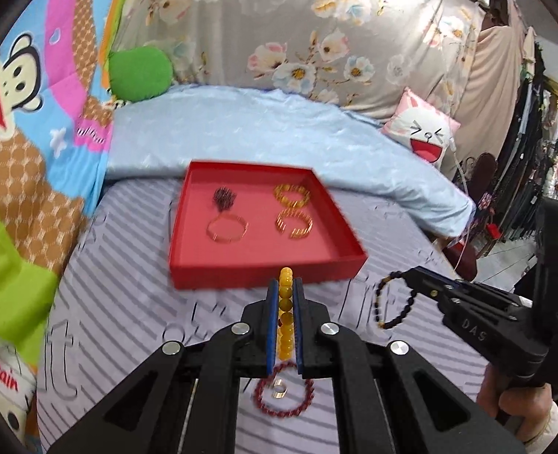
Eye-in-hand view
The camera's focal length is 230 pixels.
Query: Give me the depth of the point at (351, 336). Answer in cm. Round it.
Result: 7
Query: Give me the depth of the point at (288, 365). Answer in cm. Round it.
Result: 20
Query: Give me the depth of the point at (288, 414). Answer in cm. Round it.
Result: 16
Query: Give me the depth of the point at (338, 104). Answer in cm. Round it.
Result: 111
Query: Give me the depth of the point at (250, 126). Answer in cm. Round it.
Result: 61
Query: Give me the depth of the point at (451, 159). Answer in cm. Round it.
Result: 106
